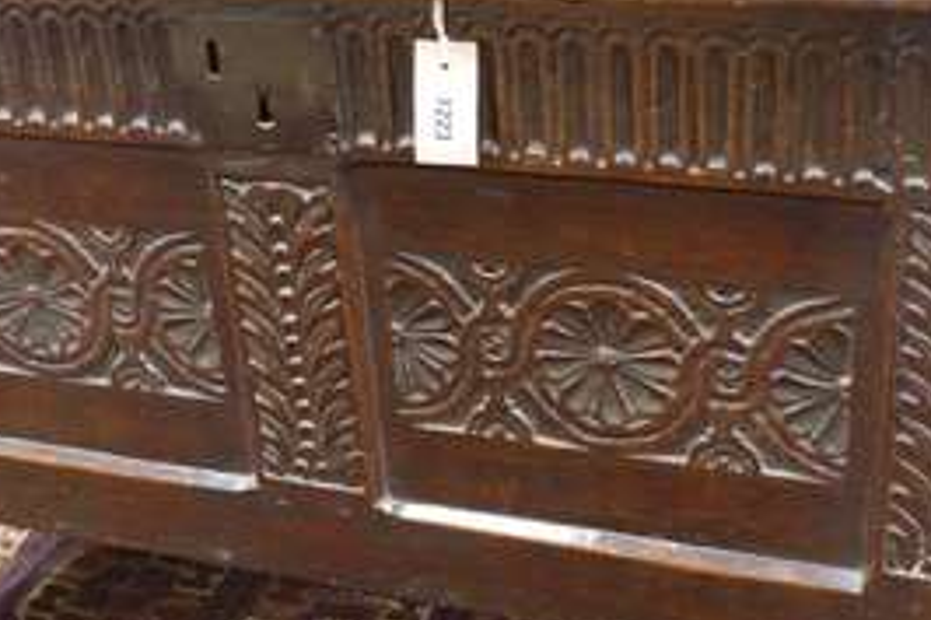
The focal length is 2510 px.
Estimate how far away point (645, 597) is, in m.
1.664
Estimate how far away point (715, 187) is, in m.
1.494
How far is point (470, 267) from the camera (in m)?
1.597
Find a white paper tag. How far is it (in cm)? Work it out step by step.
Location: (449, 103)
Edge pixels: (449, 40), (449, 166)
Apparent span = 166 - 40 = 126 px
True span ~ 7.7 cm
Depth = focal length * true span / apparent span = 2510 * 7.7 / 126 = 153.4 cm
